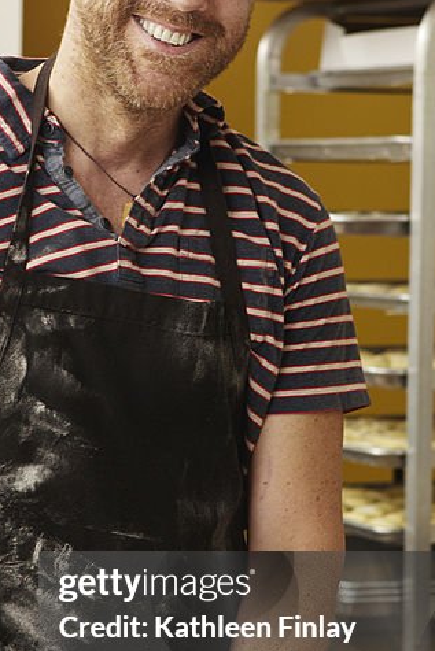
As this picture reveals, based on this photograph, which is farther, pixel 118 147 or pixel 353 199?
pixel 353 199

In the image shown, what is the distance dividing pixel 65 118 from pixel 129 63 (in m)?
0.14

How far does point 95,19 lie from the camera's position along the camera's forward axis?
182cm

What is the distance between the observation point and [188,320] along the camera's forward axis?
1.90 m

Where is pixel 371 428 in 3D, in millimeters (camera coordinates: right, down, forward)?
(302, 203, 3430)

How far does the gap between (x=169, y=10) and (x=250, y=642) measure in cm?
69

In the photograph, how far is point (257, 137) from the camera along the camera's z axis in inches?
153

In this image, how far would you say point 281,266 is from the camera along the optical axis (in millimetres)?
1974

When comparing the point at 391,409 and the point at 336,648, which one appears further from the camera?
the point at 391,409

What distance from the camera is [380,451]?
321cm

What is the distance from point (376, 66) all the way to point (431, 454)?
0.76m

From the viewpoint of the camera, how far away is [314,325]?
6.54 feet

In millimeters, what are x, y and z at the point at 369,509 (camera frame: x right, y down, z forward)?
(294, 355, 3363)

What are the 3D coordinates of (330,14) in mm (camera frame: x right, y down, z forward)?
(228, -633, 3565)

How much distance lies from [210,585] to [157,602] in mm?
66

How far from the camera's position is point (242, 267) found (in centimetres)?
194

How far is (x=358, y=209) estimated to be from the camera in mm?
4429

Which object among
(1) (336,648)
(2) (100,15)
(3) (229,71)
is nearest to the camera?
(2) (100,15)

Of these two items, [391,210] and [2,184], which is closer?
[2,184]

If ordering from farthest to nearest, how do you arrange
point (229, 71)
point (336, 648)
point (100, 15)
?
point (229, 71), point (336, 648), point (100, 15)

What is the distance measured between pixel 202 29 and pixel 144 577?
59 cm

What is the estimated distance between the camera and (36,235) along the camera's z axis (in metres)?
1.86

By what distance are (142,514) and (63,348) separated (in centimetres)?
20
